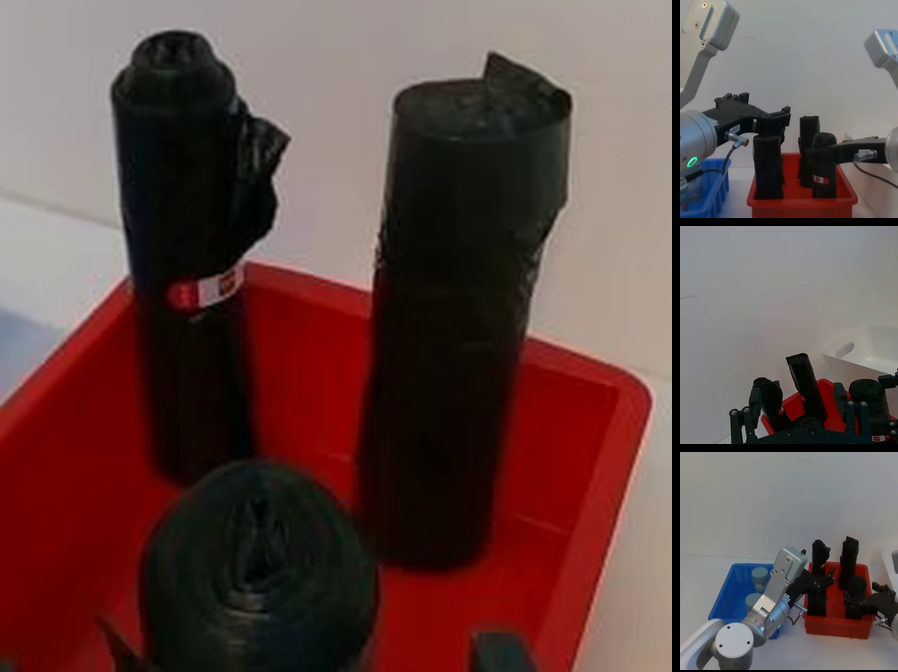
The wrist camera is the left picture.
- i need the depth for the spot at [188, 474]
(a) 77.6 centimeters
(b) 39.3 centimeters
(c) 153.4 centimeters
- b
- Determine the distance from the spot at [626, 6] to the spot at [368, 331].
(a) 15.2 centimeters
(b) 51.9 centimeters
(c) 22.9 centimeters
(d) 34.5 centimeters
- a
- depth of the spot at [626, 6]
(a) 39.0 centimeters
(b) 62.2 centimeters
(c) 99.0 centimeters
(d) 157.6 centimeters
- a
- Measured from the camera, is the spot at [421, 337] farther than the spot at [315, 43]?
(a) No
(b) Yes
- a
- Estimate the distance between the camera and the spot at [236, 480].
(a) 17.9 centimeters
(b) 33.1 centimeters
- a
- How far apart are the spot at [169, 236] and the spot at [188, 474] in real space, point to point?
(a) 10.0 centimeters
(b) 21.4 centimeters
(c) 4.7 centimeters
- a
- Where along the depth axis is the spot at [368, 331], counting from the camera?
(a) 21.6 centimeters
(b) 34.0 centimeters
- b
- For this image, determine the depth of the spot at [169, 236].
(a) 20.0 centimeters
(b) 55.4 centimeters
(c) 92.2 centimeters
(d) 33.3 centimeters
- d
